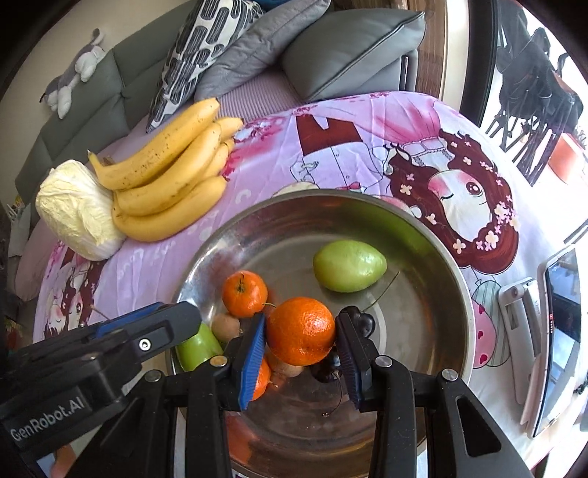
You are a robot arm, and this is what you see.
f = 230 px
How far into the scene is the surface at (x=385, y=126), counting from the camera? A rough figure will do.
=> 26 centimeters
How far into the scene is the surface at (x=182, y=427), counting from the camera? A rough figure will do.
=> 15 centimeters
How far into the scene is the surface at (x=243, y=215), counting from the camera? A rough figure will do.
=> 19 centimeters
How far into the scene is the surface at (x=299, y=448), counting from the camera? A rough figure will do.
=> 13 centimeters
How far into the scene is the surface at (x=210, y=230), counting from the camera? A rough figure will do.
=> 23 centimeters
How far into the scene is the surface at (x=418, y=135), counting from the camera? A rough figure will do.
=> 24 centimeters
